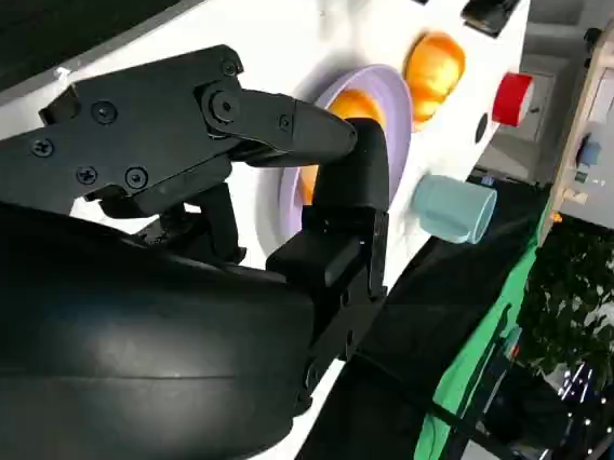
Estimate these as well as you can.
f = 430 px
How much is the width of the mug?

Roughly 4.4 inches

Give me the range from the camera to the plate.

Roughly 15.1 inches

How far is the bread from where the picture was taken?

Roughly 12.5 inches

